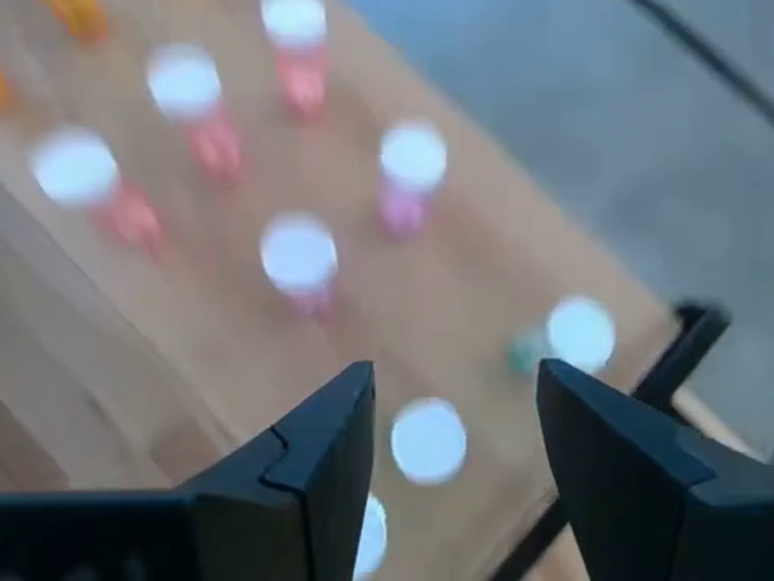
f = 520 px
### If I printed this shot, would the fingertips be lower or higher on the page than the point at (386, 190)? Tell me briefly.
The fingertips are lower in the shot.

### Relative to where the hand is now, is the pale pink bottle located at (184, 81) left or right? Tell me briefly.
Left, I think.

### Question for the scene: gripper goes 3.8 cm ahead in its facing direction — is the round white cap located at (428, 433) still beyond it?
yes

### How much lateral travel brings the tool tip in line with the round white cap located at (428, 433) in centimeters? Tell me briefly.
My estimate is 0.6 cm left.

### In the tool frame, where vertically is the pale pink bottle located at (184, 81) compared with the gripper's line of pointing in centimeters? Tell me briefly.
Move 6.1 cm up.

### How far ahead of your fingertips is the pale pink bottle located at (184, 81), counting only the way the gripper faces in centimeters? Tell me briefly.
Still 12.6 cm.

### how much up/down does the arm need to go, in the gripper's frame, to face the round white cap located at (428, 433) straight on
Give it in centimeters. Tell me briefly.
Go 5.6 cm down.

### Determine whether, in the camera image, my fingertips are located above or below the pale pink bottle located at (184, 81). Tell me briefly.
In the camera image, the fingertips are below the pale pink bottle located at (184, 81).

